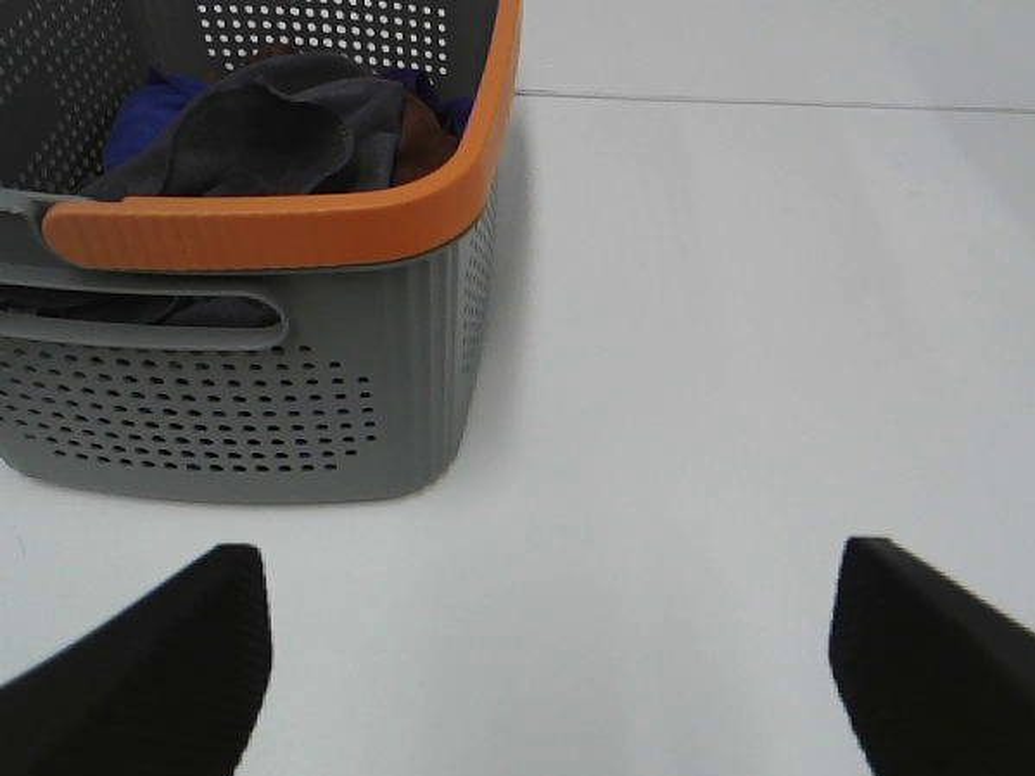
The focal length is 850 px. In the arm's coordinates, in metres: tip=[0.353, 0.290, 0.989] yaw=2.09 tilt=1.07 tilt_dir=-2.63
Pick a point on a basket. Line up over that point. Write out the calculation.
Basket: pixel (275, 227)
Spot straight below the gripper: below the picture
Error right in the picture ~ -0.087 m
Error up in the picture ~ 0.166 m
Picture right, in the arm's axes = (cos(yaw), sin(yaw)) = (cos(2.09), sin(2.09)) = (-0.496, 0.868)
Picture up, in the arm's axes = (-sin(yaw), cos(yaw)) = (-0.868, -0.496)
Move = error right * picture right + error up * picture up = -0.087 * (-0.496, 0.868) + 0.166 * (-0.868, -0.496) = (-0.101, -0.158) m
Goal = tip + move = (0.353, 0.290) + (-0.101, -0.158) = (0.252, 0.132) m
Length of the move = sqrt((-0.101)**2 + (-0.158)**2) = 0.188 m
Lined up already (within 0.02 m)? 0.188 >= 0.02, so no
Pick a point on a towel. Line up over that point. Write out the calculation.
Towel: pixel (275, 123)
Spot straight below the gripper: below the picture
Error right in the picture ~ -0.138 m
Error up in the picture ~ 0.341 m
Picture right, in the arm's axes = (cos(yaw), sin(yaw)) = (cos(2.09), sin(2.09)) = (-0.496, 0.868)
Picture up, in the arm's axes = (-sin(yaw), cos(yaw)) = (-0.868, -0.496)
Move = error right * picture right + error up * picture up = -0.138 * (-0.496, 0.868) + 0.341 * (-0.868, -0.496) = (-0.228, -0.289) m
Goal = tip + move = (0.353, 0.290) + (-0.228, -0.289) = (0.125, 0.001) m
Length of the move = sqrt((-0.228)**2 + (-0.289)**2) = 0.368 m
Lined up already (within 0.02 m)? 0.368 >= 0.02, so no
